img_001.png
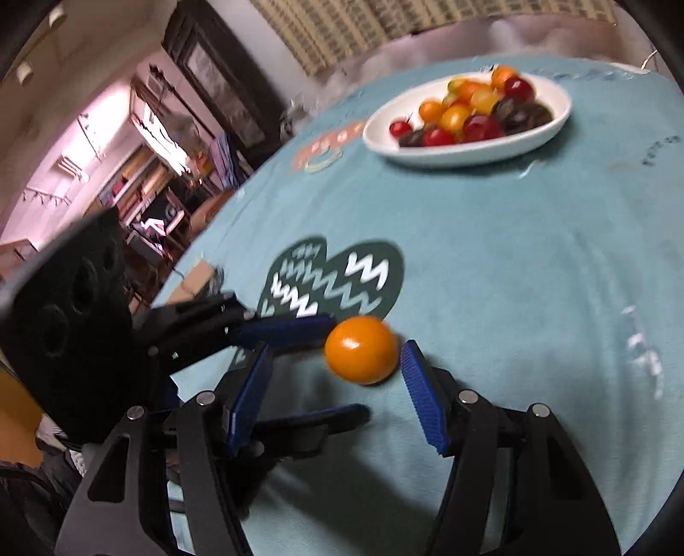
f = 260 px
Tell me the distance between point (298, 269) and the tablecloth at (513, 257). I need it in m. 0.179 metres
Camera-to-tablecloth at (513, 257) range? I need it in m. 0.133 metres
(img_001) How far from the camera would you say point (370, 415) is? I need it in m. 0.126 metres
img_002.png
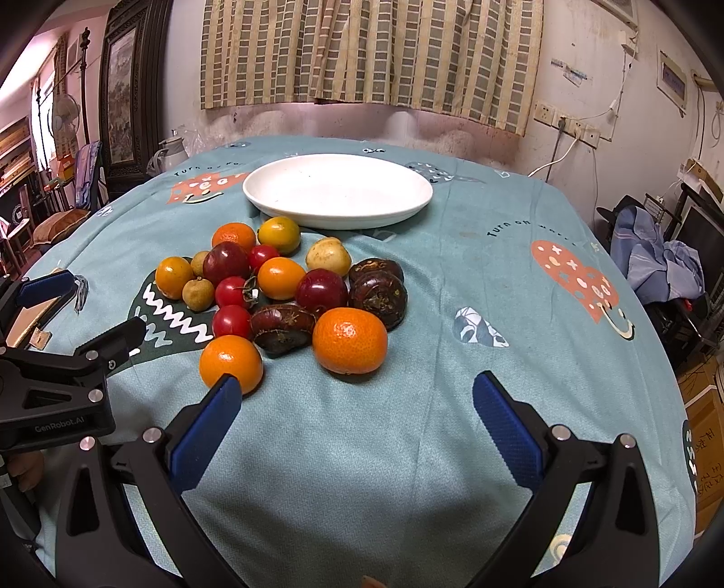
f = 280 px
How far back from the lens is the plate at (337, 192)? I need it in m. 0.382 metres
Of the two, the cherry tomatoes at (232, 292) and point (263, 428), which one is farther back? The cherry tomatoes at (232, 292)
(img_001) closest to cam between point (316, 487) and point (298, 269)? Point (316, 487)
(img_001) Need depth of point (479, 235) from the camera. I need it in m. 0.156 metres
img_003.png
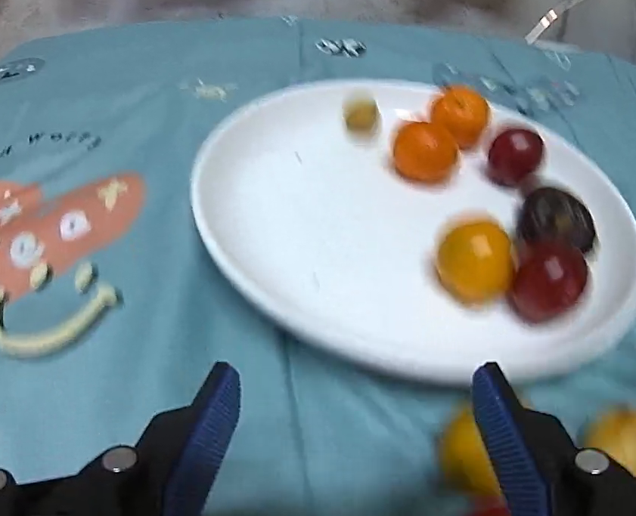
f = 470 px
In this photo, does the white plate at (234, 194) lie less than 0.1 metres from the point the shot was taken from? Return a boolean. False
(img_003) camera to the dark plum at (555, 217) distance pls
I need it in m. 0.222 metres
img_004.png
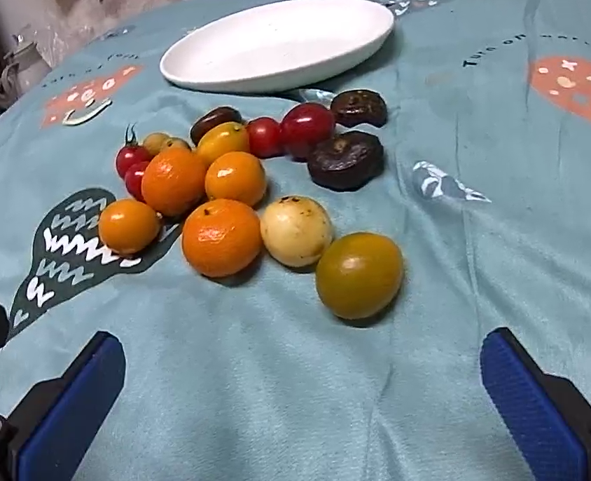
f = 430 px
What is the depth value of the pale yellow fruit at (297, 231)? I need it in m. 0.215 metres
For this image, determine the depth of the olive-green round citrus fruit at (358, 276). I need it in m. 0.184 metres
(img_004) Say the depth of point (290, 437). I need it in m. 0.156 metres
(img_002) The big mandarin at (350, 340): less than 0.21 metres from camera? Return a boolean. True
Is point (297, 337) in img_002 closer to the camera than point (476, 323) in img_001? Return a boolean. False
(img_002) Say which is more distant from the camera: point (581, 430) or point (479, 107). Point (479, 107)
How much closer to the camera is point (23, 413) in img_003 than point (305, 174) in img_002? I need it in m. 0.271 metres
